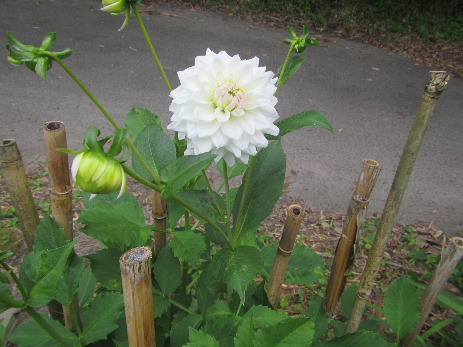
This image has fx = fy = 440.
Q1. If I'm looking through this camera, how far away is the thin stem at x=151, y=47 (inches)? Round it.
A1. 18 in.

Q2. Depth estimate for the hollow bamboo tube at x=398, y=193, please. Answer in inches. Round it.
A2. 21 in.

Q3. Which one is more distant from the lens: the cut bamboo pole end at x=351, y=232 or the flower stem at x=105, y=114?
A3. The cut bamboo pole end.

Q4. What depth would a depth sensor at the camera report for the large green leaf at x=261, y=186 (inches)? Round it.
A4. 21 in.

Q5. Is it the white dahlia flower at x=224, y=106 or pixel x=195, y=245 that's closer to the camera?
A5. The white dahlia flower at x=224, y=106.

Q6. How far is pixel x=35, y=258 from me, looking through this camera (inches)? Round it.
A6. 17 in.

